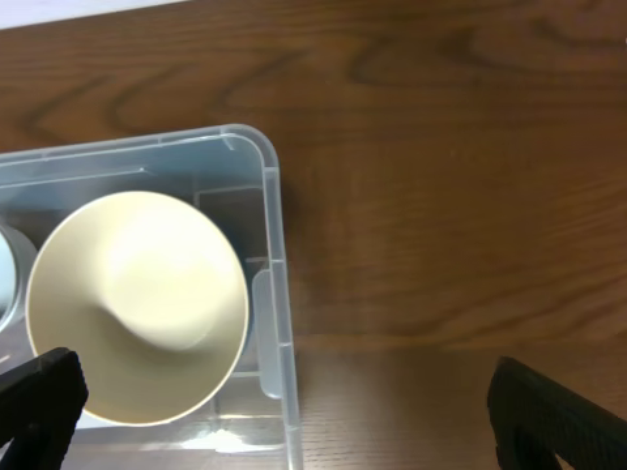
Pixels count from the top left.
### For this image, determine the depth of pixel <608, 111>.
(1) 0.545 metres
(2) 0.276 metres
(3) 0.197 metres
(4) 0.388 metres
(4)

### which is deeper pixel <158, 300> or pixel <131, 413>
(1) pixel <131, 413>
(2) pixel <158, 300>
(2)

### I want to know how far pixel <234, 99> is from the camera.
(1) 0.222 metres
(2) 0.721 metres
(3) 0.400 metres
(3)

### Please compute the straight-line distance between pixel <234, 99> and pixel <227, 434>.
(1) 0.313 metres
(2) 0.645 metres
(1)

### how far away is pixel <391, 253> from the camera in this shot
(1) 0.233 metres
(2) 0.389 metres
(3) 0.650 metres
(2)

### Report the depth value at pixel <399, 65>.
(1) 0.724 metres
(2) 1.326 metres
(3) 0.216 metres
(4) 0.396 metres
(4)

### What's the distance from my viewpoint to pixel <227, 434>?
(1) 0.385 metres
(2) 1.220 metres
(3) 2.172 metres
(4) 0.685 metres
(1)

